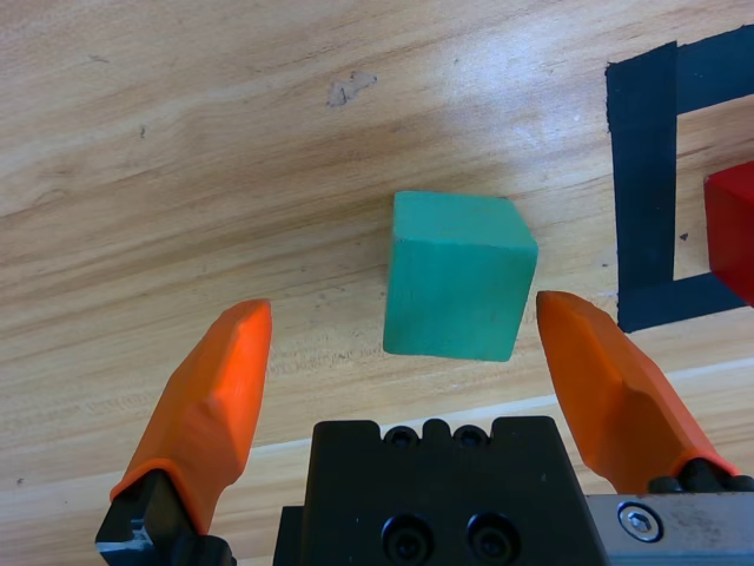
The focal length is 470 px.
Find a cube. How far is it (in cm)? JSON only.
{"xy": [458, 277], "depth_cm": 13.2}
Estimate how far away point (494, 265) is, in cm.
12.9
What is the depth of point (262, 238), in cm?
17.3
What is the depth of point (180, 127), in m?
0.153
